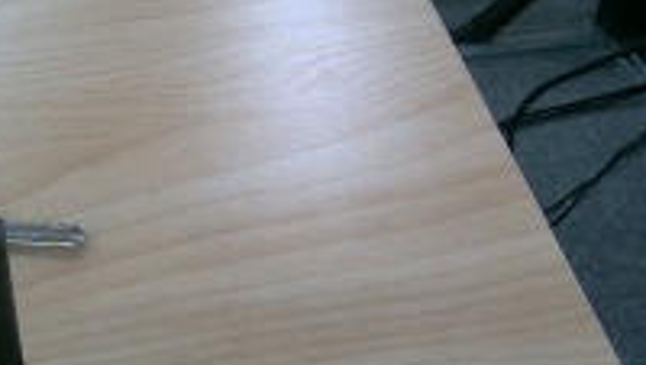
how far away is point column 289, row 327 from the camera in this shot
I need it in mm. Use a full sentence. Point column 289, row 327 is at a depth of 148 mm.
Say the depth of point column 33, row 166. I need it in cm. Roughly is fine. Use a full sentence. Along the camera's viewing axis, point column 33, row 166 is 19 cm out.
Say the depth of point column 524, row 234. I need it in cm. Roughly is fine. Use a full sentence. Relative to the camera, point column 524, row 234 sits at a depth of 17 cm.
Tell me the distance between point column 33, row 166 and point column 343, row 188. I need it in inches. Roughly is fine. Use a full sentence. From point column 33, row 166 to point column 343, row 188 it is 3 in.
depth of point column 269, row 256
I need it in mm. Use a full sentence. The camera sees point column 269, row 256 at a depth of 163 mm.
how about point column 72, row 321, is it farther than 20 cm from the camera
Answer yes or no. no
